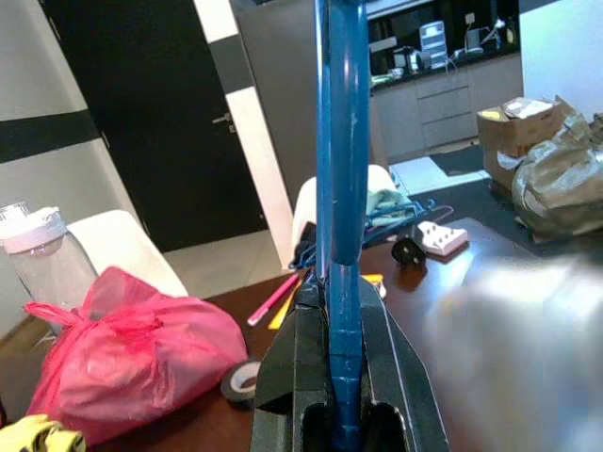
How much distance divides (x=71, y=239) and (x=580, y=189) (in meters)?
1.46

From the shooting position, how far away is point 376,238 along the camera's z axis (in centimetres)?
78.7

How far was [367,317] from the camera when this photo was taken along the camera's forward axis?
8.1 centimetres

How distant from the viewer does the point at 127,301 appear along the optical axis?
427 mm

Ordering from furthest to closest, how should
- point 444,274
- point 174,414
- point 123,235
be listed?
point 123,235, point 444,274, point 174,414

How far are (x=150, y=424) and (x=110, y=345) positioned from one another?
9.5cm

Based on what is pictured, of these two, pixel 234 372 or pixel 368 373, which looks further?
pixel 234 372

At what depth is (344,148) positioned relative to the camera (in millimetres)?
61

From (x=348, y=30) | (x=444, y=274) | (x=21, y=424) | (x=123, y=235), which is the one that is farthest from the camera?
(x=123, y=235)

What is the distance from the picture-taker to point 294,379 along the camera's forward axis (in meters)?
0.07

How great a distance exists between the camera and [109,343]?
0.38 m

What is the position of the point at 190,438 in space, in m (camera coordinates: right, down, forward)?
(-0.111, 0.207, 0.366)

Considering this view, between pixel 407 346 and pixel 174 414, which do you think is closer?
pixel 407 346

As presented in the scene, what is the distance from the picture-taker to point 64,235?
0.46 metres

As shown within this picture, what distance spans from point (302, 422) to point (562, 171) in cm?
159.7

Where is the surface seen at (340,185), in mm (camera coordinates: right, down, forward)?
(5, -6, 63)

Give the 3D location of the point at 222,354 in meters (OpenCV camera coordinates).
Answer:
(-0.092, 0.144, 0.420)

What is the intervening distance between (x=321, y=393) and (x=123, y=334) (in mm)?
380

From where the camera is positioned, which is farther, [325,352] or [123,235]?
[123,235]

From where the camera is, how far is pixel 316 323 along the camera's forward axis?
3.18 inches

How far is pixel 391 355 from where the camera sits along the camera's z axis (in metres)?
0.07

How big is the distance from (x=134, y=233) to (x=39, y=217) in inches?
28.04
